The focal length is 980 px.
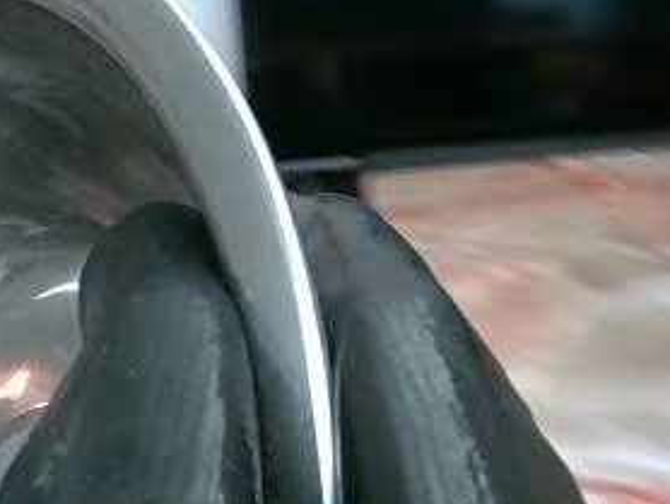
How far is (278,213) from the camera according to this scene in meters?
0.070

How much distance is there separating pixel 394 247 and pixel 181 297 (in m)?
0.019

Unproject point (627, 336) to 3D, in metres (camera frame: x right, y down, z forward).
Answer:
(0.151, 0.045, 0.533)

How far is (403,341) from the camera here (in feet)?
0.218

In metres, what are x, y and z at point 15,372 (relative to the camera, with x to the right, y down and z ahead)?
(-0.047, 0.018, 0.140)

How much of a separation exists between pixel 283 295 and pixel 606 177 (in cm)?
84.7

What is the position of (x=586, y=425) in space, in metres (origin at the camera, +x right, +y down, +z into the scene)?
(0.109, 0.076, 0.442)

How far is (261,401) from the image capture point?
65 mm

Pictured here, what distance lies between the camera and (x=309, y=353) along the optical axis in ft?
0.213

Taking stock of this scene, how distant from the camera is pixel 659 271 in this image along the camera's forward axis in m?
0.623

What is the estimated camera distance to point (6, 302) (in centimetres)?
14.2

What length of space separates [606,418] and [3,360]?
353 millimetres

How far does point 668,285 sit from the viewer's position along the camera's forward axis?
1.966ft

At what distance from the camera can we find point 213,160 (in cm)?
7.4

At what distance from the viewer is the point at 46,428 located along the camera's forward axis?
0.062m
